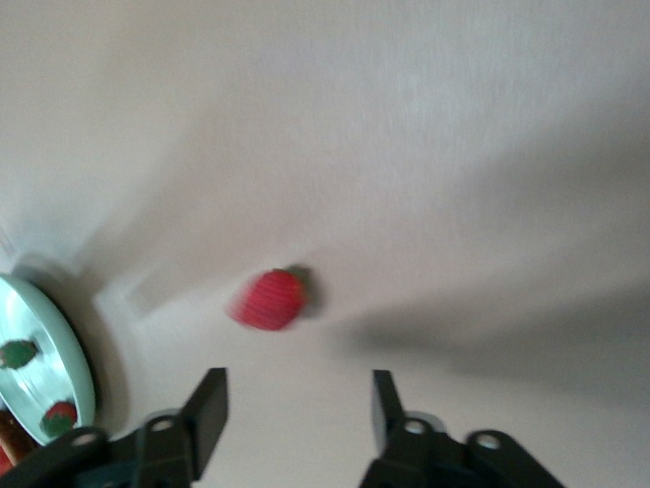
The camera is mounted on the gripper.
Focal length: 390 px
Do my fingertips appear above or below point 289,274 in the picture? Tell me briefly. The fingertips appear below point 289,274 in the picture.
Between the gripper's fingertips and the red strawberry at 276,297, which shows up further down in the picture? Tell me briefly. In the picture, the gripper's fingertips appear further down.
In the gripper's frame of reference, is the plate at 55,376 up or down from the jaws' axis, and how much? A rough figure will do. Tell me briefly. Shift 10 cm down.
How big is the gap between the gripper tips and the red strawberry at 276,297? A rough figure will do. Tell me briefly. Around 5 cm, I'd say.
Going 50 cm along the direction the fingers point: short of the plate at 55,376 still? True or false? False.
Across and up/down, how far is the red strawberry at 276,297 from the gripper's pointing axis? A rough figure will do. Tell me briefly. Go 1 cm to the left and 3 cm up.
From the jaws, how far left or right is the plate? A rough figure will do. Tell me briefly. Looks like 26 cm to the left.
